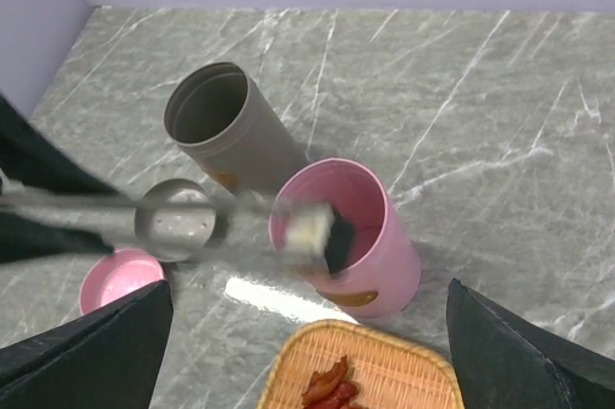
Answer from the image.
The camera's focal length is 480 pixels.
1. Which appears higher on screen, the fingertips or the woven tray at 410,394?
the fingertips
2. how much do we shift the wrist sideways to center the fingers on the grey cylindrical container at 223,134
left by 0.096 m
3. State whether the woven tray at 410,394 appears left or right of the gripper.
right
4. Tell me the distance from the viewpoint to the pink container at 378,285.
about 0.418 m
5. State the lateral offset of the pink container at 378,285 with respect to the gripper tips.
right by 0.052 m
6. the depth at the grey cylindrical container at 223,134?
about 0.472 m
